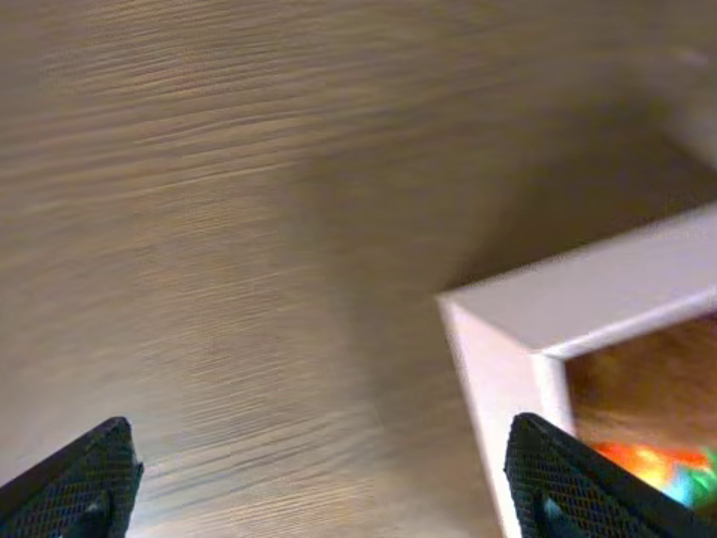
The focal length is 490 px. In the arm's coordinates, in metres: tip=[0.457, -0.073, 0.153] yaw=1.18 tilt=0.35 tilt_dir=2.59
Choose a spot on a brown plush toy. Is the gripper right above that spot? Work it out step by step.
Brown plush toy: at (689, 387)
Where the gripper would land: (307, 298)
Error right in the image ≈ 0.163 m
Error up in the image ≈ -0.028 m
Image right, in the arm's axes = (cos(yaw), sin(yaw)) = (cos(1.18), sin(1.18)) = (0.381, 0.925)
Image up, in the arm's axes = (-sin(yaw), cos(yaw)) = (-0.925, 0.381)
Move = error right × image right + error up × image up = 0.163 × (0.381, 0.925) + (-0.028) × (-0.925, 0.381) = (0.088, 0.140) m
Target = tip + move = (0.457, -0.073) + (0.088, 0.140) = (0.545, 0.067) m
Distance to move = √(0.088² + 0.140²) = 0.165 m
Lined up (within 0.02 m)? 0.165 ≥ 0.02, so no
